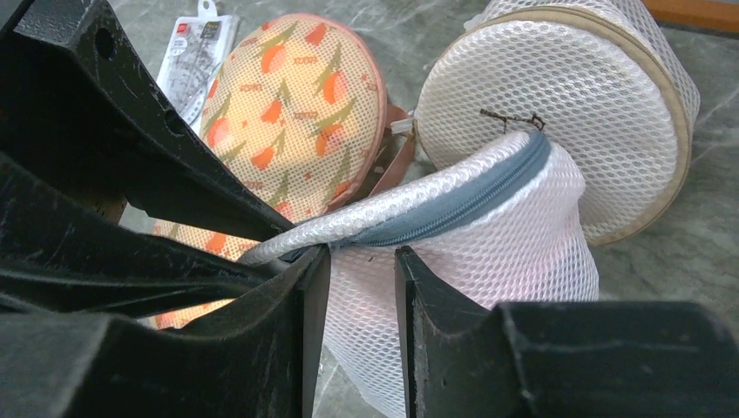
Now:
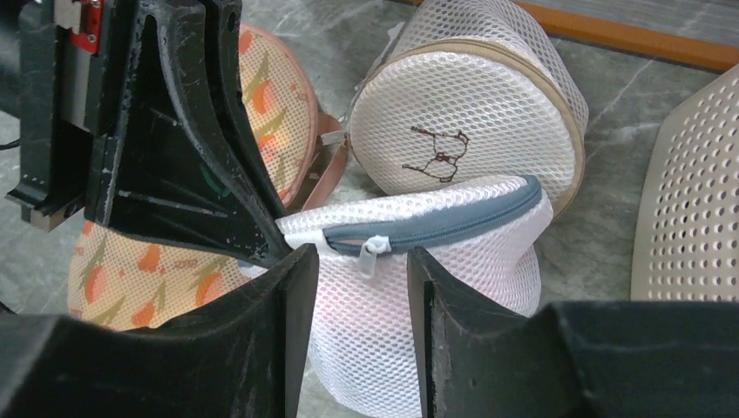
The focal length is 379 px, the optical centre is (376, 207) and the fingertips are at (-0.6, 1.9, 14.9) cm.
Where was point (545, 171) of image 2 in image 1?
[637, 165]
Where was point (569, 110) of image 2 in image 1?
[672, 86]
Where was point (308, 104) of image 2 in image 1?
[378, 94]
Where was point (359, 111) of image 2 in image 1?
[427, 92]
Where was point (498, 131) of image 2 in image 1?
[579, 113]
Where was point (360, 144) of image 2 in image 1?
[426, 130]
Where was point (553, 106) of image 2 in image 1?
[650, 81]
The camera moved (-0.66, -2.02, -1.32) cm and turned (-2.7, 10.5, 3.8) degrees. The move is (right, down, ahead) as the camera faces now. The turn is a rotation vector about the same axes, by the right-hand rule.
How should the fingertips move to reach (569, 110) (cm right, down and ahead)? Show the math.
Match in image 1: (672, 86)
Lens distortion: small
Corrected for the turn = (672, 86) rotated by (2.7, -10.5, -3.8) degrees = (569, 65)
Shift in y = 65 - 110 = -45 px
Pixels from centre = 65 - 207 = -142 px
Depth = (focal length · move down - pixels from centre · move ahead) / shift = (379 · (-2.02) - (-142) · (-1.32)) / (-45) = (-765.58 - 187.44) / (-45) = -953.02 / (-45) = 21.2 cm
Right of the camera = (x - centre x) · depth / focal length = (569 - 376) · 21.2 / 379 = 10.8 cm
Down from the camera = (y - centre y) · depth / focal length = (110 - 207) · 21.2 / 379 = -5.4 cm
From the fingertips = (right, down, depth) - fingertips = (10.8, -5.4, 21.2) - (-0.6, 1.9, 14.9) = (11.4, -7.3, 6.3) cm
If I closed now, would that point be between the fingertips? no
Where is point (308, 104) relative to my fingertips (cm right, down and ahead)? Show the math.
Match in image 1: (378, 94)
Lens distortion: small
Corrected for the turn = (378, 94) rotated by (2.7, -10.5, -3.8) degrees = (299, 74)
Shift in y = 74 - 104 = -30 px
Pixels from centre = 74 - 207 = -133 px
Depth = (focal length · move down - pixels from centre · move ahead) / shift = (379 · (-2.02) - (-133) · (-1.32)) / (-30) = (-765.58 - 175.56) / (-30) = -941.14 / (-30) = 31.4 cm
Right of the camera = (x - centre x) · depth / focal length = (308 - 376) · 31.4 / 379 = -5.6 cm
Down from the camera = (y - centre y) · depth / focal length = (104 - 207) · 31.4 / 379 = -8.5 cm
From the fingertips = (right, down, depth) - fingertips = (-5.6, -8.5, 31.4) - (-0.6, 1.9, 14.9) = (-5.0, -10.4, 16.5) cm
If I closed now, would that point be between the fingertips? no
